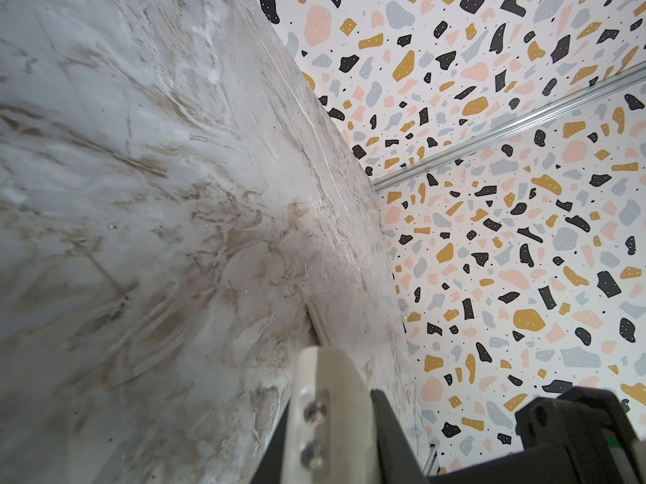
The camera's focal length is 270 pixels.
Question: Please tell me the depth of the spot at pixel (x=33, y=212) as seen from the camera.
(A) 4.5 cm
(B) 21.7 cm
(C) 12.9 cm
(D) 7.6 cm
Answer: (C)

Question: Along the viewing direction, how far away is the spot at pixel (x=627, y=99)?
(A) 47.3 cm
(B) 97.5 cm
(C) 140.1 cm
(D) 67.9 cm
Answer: (D)

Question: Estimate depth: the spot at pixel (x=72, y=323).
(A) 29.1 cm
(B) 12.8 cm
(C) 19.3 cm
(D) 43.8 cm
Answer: (B)

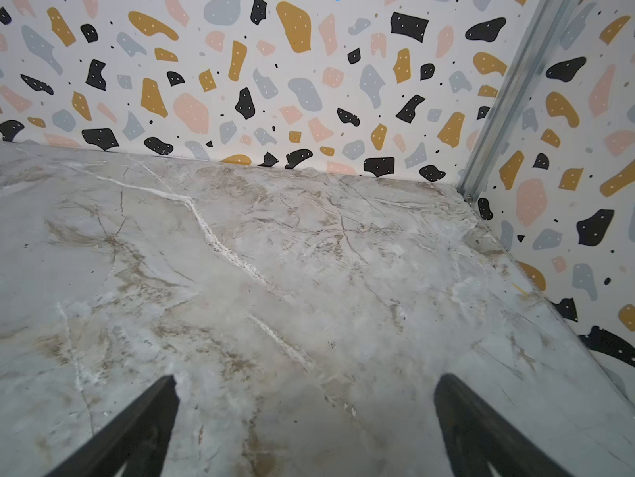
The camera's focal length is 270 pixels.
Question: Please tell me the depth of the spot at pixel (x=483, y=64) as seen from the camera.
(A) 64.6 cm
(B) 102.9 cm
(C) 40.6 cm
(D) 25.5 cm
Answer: (C)

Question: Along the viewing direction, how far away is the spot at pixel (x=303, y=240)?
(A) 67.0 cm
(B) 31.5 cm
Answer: (B)

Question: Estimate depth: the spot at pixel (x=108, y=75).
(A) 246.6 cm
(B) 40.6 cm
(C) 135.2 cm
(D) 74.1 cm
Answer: (B)

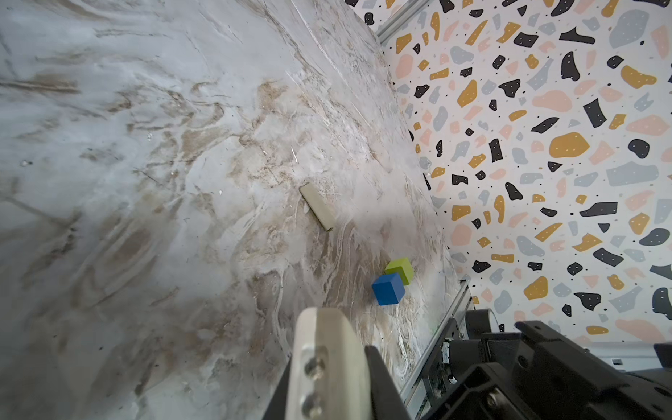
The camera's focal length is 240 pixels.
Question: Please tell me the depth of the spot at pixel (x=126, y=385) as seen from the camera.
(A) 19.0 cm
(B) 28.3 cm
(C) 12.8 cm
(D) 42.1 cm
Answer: (C)

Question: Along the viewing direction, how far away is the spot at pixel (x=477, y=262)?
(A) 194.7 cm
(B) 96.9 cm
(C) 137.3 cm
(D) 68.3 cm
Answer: (D)

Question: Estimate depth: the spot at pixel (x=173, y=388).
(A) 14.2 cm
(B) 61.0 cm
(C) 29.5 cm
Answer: (A)

